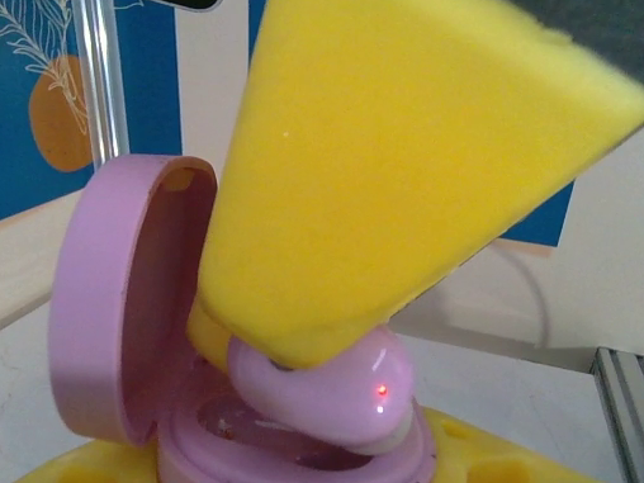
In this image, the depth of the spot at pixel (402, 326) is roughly 730 millimeters.
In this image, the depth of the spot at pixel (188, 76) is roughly 698 millimeters.
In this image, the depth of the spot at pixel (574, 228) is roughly 612 millimeters.
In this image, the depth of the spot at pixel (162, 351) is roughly 82 millimeters.
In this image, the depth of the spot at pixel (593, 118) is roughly 38 millimeters.
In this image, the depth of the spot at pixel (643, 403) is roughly 555 millimeters.
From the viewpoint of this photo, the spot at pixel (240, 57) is 666 millimeters away.
